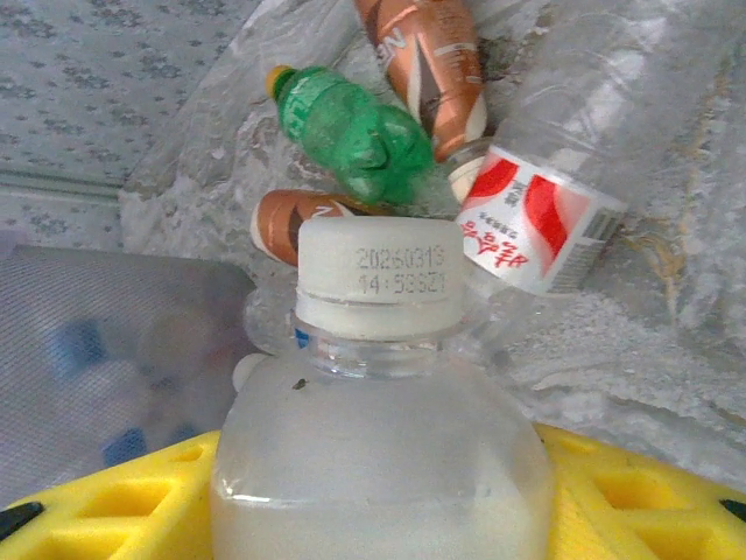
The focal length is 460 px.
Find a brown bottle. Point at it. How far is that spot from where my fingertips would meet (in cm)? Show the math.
Where the fingertips would meet: pixel (379, 453), depth ≈ 9.3 cm
Brown bottle: pixel (423, 40), depth ≈ 24.3 cm
Ahead = object depth - fingertip depth = 24.3 - 9.3 = 15.0 cm
Right of the fingertips ≈ 2.5 cm
Down from the fingertips ≈ -16.4 cm
Total distance = √(ahead² + right² + down²) = √(15.0² + 2.5² + (-16.4)²) = 22.4 cm
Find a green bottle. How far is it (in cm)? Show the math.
Pixel: (377, 151)
Edge pixels: (318, 163), (374, 98)
Size in pixels = √((374 - 318)² + (163 - 98)²) = 86 px
True size ≈ 5.5 cm
Distance from the camera = focal length · true size / size in pixels = 460 · 5.5 / 86 = 29.4 cm
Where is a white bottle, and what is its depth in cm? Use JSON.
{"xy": [368, 446], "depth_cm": 6.6}
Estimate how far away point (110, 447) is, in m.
0.322
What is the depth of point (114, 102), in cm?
58.7
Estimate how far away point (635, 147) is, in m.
0.186
